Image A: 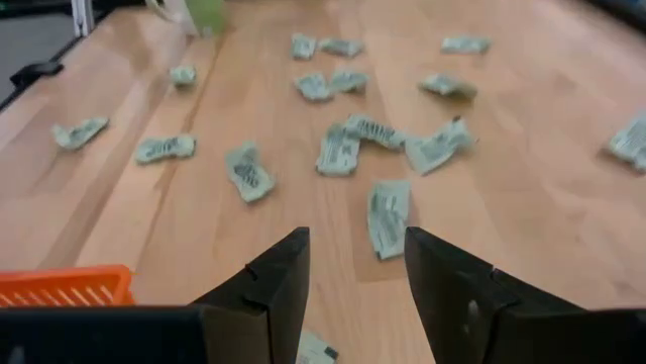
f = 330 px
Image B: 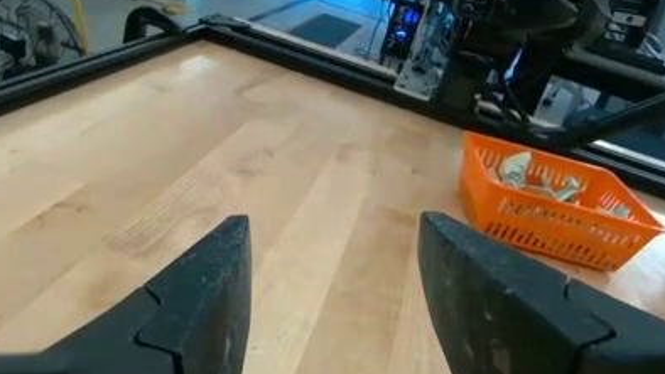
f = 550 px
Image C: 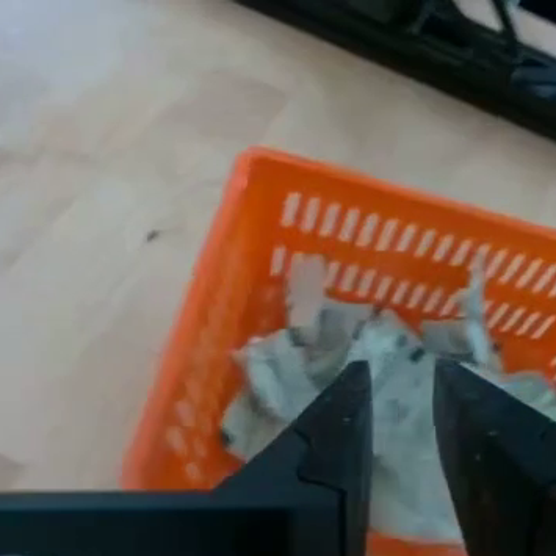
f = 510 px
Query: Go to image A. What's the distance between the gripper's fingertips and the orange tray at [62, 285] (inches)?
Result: The fingertips are 5.5 in from the orange tray at [62, 285].
